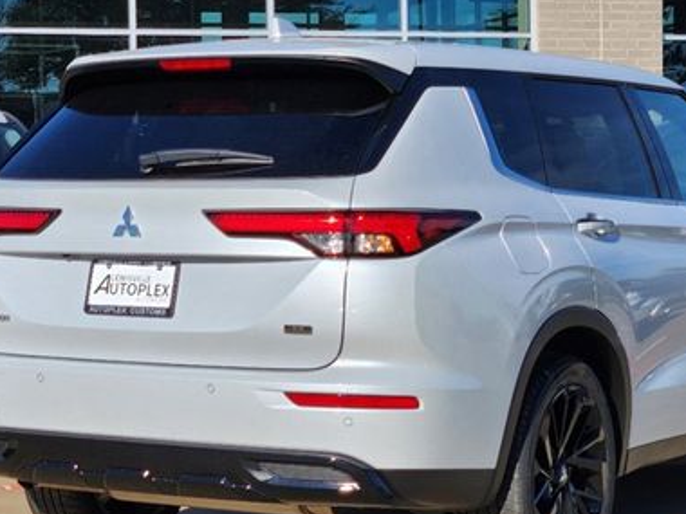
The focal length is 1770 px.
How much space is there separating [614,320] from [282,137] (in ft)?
4.48

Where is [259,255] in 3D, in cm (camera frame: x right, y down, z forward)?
(-24, -1, 512)

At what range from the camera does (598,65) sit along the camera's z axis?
657cm

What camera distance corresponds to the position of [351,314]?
5.02 m

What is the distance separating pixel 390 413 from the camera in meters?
5.03

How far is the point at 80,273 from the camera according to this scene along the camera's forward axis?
17.9 ft

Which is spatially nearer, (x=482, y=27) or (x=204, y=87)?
(x=204, y=87)

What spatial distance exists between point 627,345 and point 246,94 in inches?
62.5

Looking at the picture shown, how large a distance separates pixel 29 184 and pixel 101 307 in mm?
540

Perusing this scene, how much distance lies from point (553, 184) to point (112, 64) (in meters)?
1.48

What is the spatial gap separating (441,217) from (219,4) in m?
12.3

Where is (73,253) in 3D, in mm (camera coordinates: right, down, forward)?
(-825, -11, 5455)

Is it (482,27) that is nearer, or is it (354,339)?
(354,339)

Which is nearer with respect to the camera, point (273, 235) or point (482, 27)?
point (273, 235)

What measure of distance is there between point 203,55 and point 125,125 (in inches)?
13.7

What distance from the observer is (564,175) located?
5910 mm

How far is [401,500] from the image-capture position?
5111mm

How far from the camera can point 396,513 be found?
7296mm

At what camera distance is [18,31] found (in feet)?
54.9

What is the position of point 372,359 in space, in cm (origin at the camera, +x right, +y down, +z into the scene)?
(8, 29, 504)

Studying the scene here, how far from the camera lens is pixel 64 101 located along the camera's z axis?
235 inches
